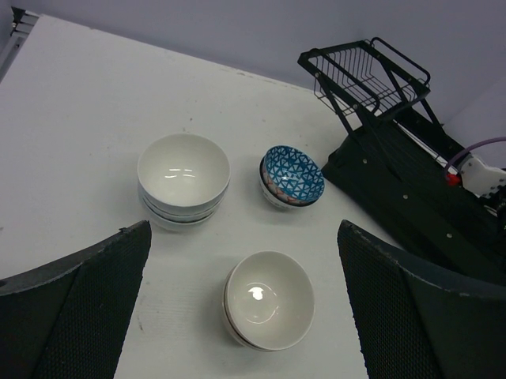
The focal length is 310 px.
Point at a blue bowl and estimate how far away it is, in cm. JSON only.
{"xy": [292, 170], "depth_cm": 57.4}
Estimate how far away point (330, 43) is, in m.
0.729
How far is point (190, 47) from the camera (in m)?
0.704
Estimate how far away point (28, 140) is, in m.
0.458
